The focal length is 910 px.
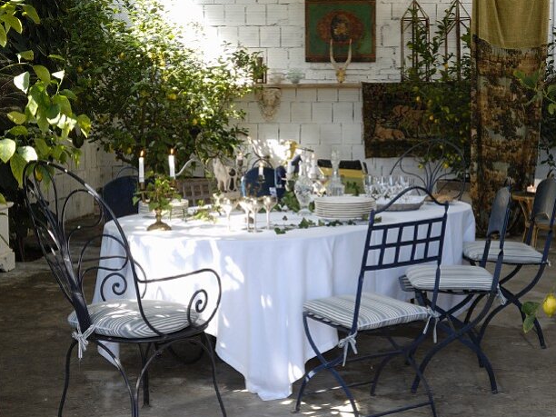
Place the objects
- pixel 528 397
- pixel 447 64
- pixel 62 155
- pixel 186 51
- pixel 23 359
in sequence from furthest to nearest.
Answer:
pixel 447 64
pixel 186 51
pixel 23 359
pixel 528 397
pixel 62 155

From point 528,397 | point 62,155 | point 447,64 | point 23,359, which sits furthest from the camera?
point 447,64

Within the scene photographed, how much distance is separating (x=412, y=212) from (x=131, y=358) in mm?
1751

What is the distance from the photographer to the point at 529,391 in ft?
14.2

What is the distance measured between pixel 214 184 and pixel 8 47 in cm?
278

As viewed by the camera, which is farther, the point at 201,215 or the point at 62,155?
the point at 201,215

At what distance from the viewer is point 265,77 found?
1068 cm

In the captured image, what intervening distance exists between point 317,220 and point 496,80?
4.72 m

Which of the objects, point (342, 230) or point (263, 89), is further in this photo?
point (263, 89)

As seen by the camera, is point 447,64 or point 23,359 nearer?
point 23,359

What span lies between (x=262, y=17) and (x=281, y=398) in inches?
288

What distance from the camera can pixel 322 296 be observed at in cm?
419

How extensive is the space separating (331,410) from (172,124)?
461cm

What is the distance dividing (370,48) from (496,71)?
94.4 inches

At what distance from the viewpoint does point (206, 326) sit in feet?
12.7

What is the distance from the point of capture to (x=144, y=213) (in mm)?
4882

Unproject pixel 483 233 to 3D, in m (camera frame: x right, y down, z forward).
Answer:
(2.06, 0.25, 9.02)

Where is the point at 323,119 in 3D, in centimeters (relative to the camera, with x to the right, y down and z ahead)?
(56, -108, 1099)

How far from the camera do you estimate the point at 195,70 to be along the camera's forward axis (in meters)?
8.41

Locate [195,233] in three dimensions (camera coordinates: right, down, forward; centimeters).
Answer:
(-39, 12, 434)

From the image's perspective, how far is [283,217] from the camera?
4.79 metres

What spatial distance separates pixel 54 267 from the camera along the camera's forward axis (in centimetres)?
386

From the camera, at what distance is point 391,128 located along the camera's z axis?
35.4 feet
